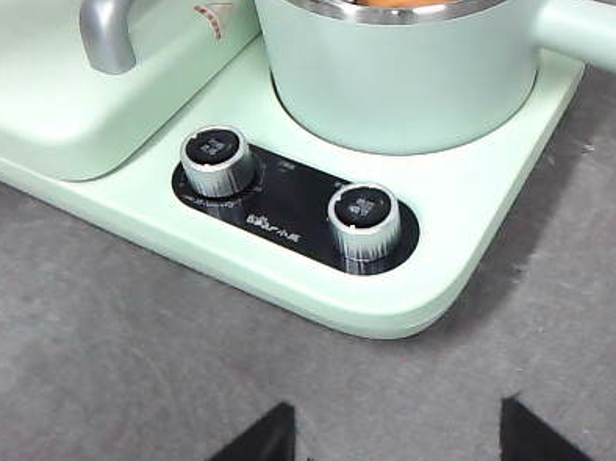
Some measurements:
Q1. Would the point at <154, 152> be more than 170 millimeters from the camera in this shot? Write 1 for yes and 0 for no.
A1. 1

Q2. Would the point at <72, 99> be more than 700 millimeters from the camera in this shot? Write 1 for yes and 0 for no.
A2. 0

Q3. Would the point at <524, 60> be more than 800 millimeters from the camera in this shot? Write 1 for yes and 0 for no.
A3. 0

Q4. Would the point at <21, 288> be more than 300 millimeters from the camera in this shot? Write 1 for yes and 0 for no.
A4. 1

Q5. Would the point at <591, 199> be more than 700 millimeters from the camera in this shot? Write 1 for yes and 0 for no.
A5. 0

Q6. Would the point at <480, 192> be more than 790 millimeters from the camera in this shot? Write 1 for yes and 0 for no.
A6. 0

